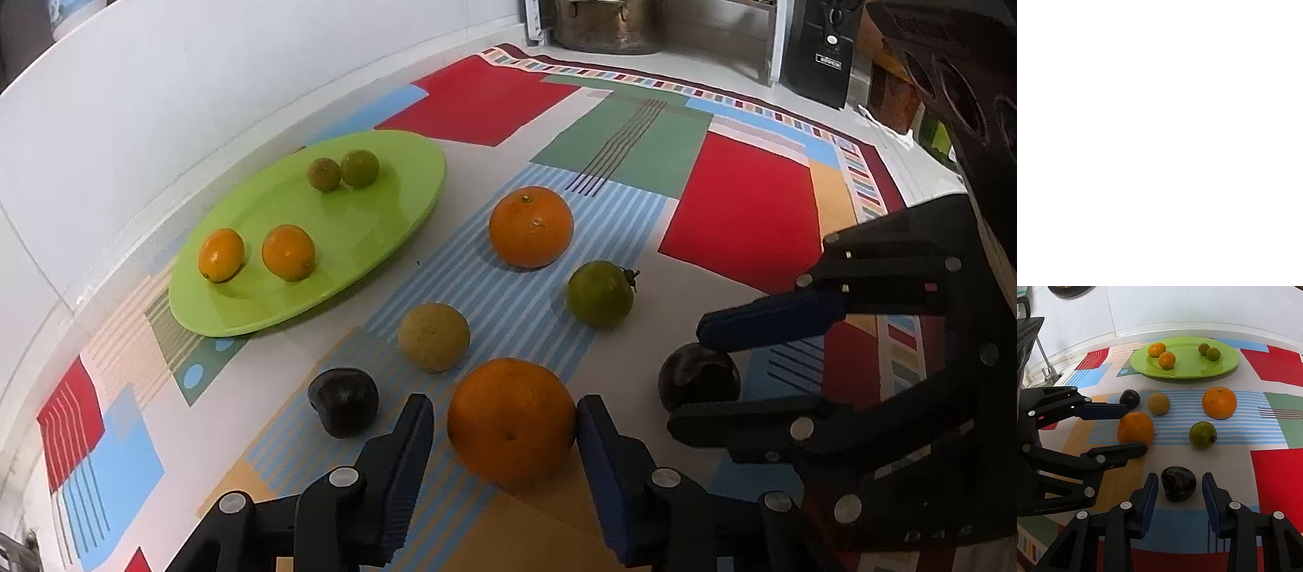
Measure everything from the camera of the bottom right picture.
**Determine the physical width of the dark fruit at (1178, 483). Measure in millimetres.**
about 27 mm

